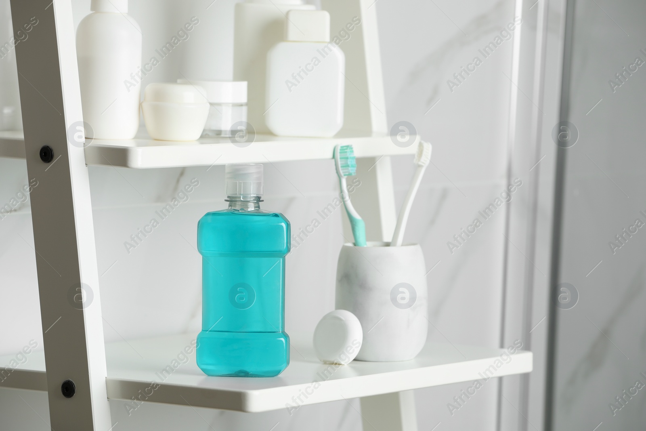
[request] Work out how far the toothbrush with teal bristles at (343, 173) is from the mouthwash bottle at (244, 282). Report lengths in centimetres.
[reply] 15.1 cm
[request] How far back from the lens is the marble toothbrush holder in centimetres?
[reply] 98.8 cm
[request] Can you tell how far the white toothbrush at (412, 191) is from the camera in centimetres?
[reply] 103.7 cm
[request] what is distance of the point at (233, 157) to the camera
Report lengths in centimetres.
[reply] 92.7 cm
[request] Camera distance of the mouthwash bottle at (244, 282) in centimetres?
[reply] 93.6 cm
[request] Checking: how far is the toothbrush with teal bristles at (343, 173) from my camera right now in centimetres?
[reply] 100.5 cm
